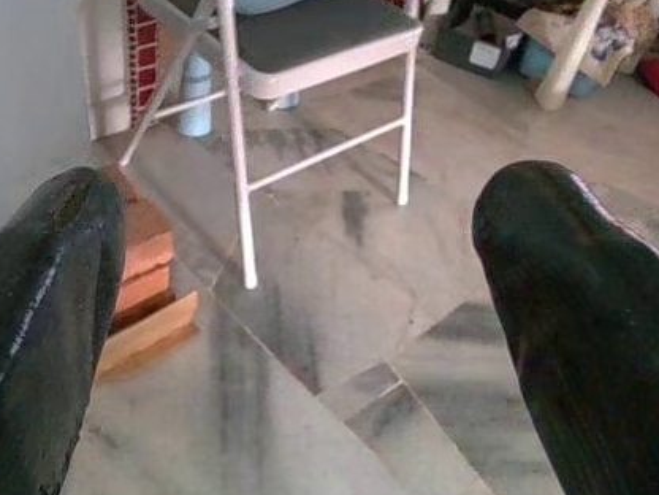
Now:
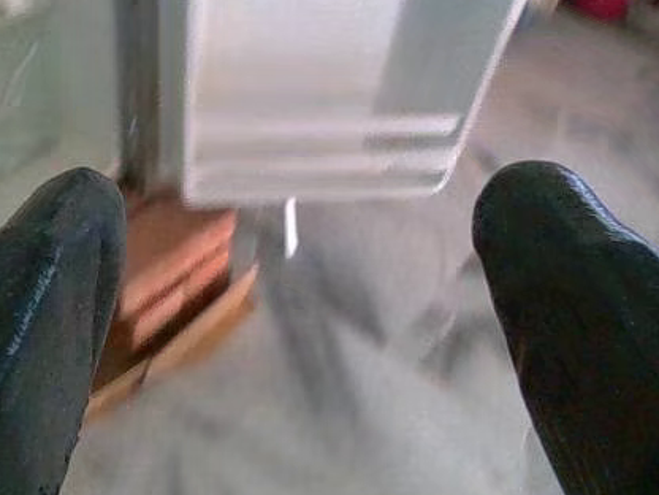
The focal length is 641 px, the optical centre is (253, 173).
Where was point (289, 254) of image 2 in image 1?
[248, 288]
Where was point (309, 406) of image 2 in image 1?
[217, 440]
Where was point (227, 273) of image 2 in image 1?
[167, 296]
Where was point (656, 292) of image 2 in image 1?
on the gripper
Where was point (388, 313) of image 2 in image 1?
[331, 363]
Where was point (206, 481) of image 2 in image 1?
[92, 493]
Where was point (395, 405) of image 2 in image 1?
[308, 456]
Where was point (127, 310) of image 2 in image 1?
hidden
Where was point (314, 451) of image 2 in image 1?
[208, 485]
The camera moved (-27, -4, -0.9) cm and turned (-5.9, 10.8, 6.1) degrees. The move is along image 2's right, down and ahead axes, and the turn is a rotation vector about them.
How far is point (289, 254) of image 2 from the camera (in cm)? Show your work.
Same point in image 1: (248, 288)
Lens distortion: small
Corrected for the turn = (248, 288) rotated by (5.9, -10.8, -6.1) degrees = (135, 229)
Parallax in x = 135 - 289 = -154 px
Pixels from centre = 135 - 253 = -118 px
Depth = (focal length × move right - pixels from centre × move ahead) / parallax = (641 × (-27) - (-118) × (-0.9)) / (-154) = (-17307 - 106.2) / (-154) = -17413.2 / (-154) = 113.1 cm
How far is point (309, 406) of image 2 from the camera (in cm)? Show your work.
Same point in image 1: (217, 440)
Lens distortion: small
Corrected for the turn = (217, 440) rotated by (5.9, -10.8, -6.1) degrees = (122, 379)
Parallax in x = 122 - 309 = -187 px
Pixels from centre = 122 - 253 = -131 px
Depth = (focal length × move right - pixels from centre × move ahead) / parallax = (641 × (-27) - (-131) × (-0.9)) / (-187) = (-17307 - 117.9) / (-187) = -17424.9 / (-187) = 93.2 cm
